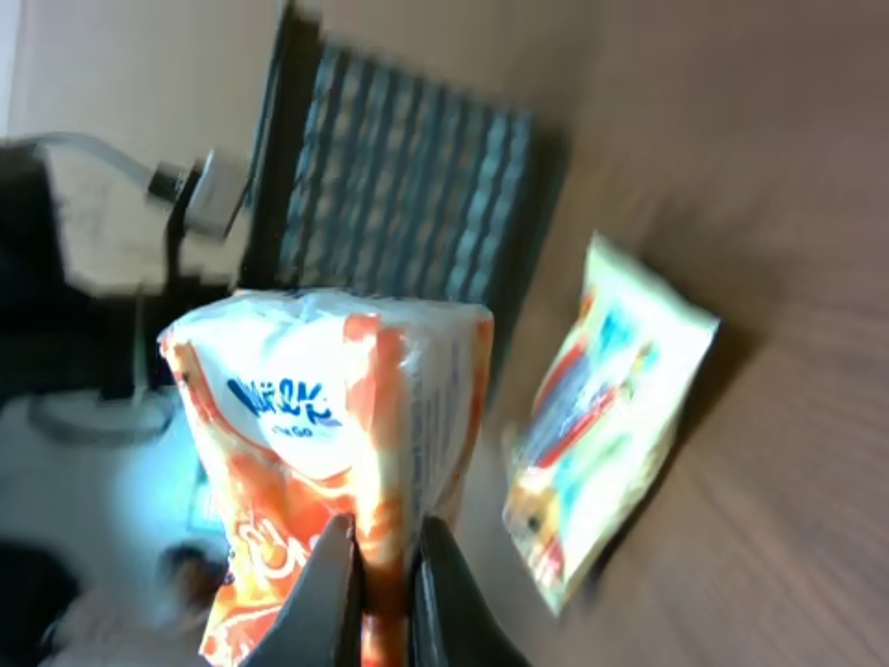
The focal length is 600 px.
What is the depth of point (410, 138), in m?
0.528
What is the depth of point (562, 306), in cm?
50.7
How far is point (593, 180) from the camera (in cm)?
49.7
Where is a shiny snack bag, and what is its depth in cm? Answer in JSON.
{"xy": [591, 447], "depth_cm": 35.2}
